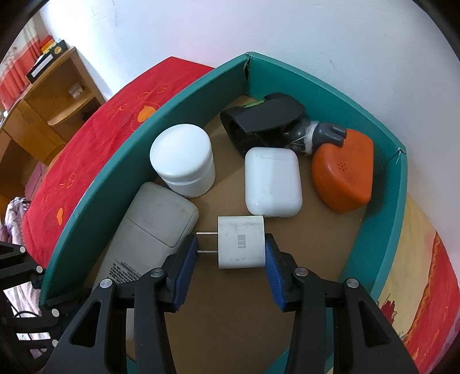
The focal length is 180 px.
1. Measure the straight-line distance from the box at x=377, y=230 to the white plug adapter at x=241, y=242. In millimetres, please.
approx 104 mm
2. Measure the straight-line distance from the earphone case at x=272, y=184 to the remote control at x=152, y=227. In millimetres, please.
approx 89 mm
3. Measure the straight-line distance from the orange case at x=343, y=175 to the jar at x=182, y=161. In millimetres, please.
approx 106 mm
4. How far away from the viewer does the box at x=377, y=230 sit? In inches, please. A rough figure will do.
Roughly 4 in.
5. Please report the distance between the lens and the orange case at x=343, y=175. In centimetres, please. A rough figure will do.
Depth: 10 cm.
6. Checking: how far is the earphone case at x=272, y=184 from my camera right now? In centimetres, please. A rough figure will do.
It's about 12 cm away.
